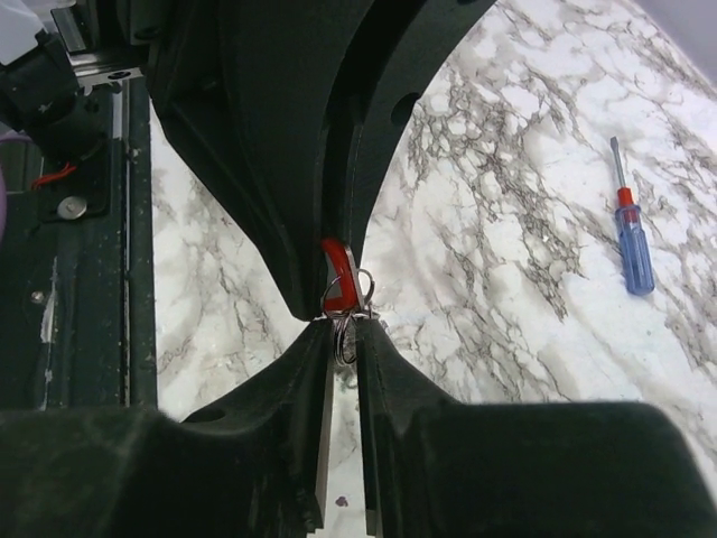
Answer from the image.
[request] Side offset from my fingertips to the blue-and-red screwdriver at pixel (633, 240) (meters)? Roughly is fine. Positive means right.
[reply] +0.28
[request] If we only count the gripper's forward direction, how far is the blue-and-red screwdriver at pixel (633, 240) from the fingertips (meters)? Roughly is fine.
[reply] 0.23
